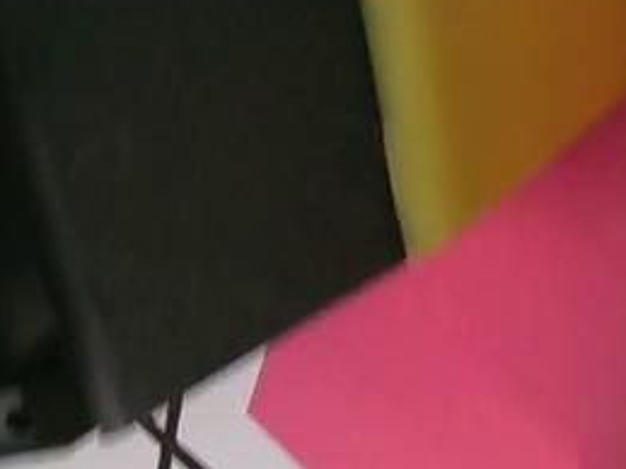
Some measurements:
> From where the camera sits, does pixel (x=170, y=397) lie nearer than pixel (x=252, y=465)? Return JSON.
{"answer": true}
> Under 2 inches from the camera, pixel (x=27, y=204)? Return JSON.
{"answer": false}
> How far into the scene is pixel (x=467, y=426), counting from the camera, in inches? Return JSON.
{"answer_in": 5.1}
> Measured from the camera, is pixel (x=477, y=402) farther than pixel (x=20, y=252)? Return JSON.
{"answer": true}
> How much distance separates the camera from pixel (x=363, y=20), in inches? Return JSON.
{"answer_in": 3.3}
